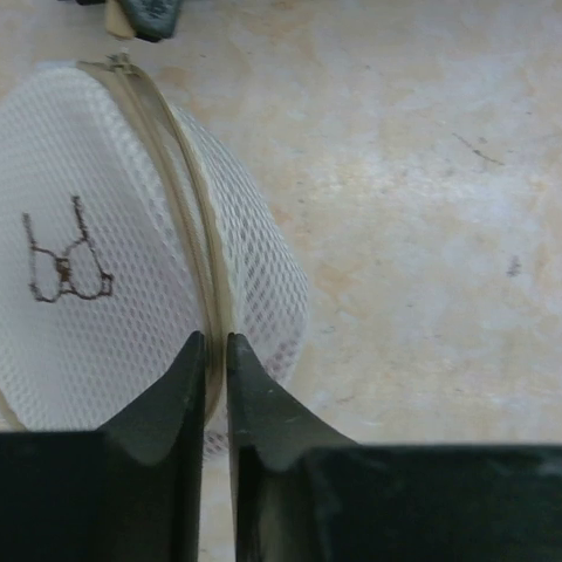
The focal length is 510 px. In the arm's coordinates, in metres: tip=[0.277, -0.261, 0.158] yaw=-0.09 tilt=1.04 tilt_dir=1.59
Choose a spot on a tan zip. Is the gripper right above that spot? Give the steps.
Tan zip: at (128, 82)
Where the gripper would land: (264, 355)
Error right in the image ≈ -0.030 m
Error up in the image ≈ 0.087 m
Image right, in the arm's axes = (cos(yaw), sin(yaw)) = (cos(-0.09), sin(-0.09)) = (0.996, -0.090)
Image up, in the arm's axes = (-sin(yaw), cos(yaw)) = (0.090, 0.996)
Move = error right × image right + error up × image up = -0.030 × (0.996, -0.090) + 0.087 × (0.090, 0.996) = (-0.022, 0.089) m
Target = tip + move = (0.277, -0.261) + (-0.022, 0.089) = (0.255, -0.172) m
Distance to move = √((-0.022)² + 0.089²) = 0.092 m
Lined up (within 0.02 m)? 0.092 ≥ 0.02, so no
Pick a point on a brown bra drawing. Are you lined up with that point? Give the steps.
Brown bra drawing: at (83, 280)
Where the gripper would land: (264, 355)
Error right in the image ≈ -0.059 m
Error up in the image ≈ 0.027 m
Image right, in the arm's axes = (cos(yaw), sin(yaw)) = (cos(-0.09), sin(-0.09)) = (0.996, -0.090)
Image up, in the arm's axes = (-sin(yaw), cos(yaw)) = (0.090, 0.996)
Move = error right × image right + error up × image up = -0.059 × (0.996, -0.090) + 0.027 × (0.090, 0.996) = (-0.056, 0.032) m
Target = tip + move = (0.277, -0.261) + (-0.056, 0.032) = (0.221, -0.229) m
Distance to move = √((-0.056)² + 0.032²) = 0.064 m
Lined up (within 0.02 m)? 0.064 ≥ 0.02, so no
